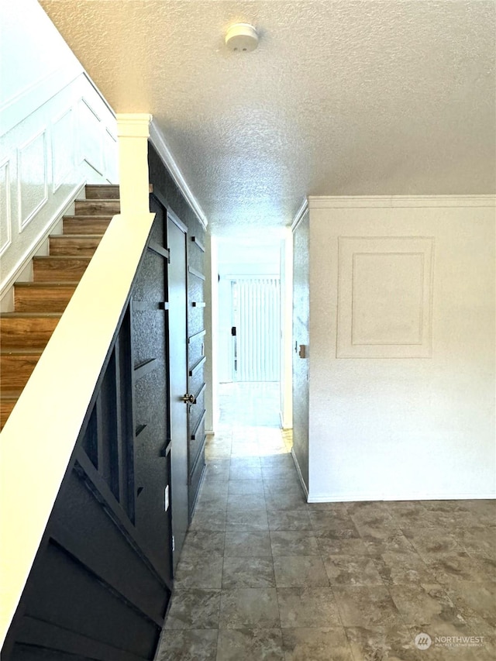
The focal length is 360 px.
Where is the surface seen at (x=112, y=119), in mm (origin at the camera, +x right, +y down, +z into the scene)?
(-1422, -2216, 3824)

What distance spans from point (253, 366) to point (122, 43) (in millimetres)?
6704

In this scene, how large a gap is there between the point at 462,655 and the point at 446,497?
140cm

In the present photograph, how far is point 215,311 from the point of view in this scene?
4.59m

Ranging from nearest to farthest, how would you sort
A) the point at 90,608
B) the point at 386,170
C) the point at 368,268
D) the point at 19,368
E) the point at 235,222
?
the point at 90,608
the point at 19,368
the point at 386,170
the point at 368,268
the point at 235,222

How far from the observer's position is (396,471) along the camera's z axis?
2.81 metres

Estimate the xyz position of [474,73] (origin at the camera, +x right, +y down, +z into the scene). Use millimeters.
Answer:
(755, -856, 1211)

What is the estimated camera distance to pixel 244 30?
98cm

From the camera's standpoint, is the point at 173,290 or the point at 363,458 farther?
the point at 363,458

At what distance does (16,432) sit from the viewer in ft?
2.88

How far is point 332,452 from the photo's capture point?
2.78 metres

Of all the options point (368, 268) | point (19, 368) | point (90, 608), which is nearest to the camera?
point (90, 608)

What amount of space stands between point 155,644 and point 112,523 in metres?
0.81

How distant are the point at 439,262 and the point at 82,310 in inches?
99.6

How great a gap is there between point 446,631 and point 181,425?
1719mm

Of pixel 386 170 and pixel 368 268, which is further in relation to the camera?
pixel 368 268

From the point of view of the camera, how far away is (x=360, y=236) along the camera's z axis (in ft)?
8.82

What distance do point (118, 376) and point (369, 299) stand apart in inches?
79.3

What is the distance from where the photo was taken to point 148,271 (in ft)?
5.36

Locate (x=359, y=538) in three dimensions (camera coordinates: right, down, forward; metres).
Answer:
(0.72, 1.34, 2.35)

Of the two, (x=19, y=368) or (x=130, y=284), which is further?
(x=19, y=368)

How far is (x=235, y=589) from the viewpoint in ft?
6.32

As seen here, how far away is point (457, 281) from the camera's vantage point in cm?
272
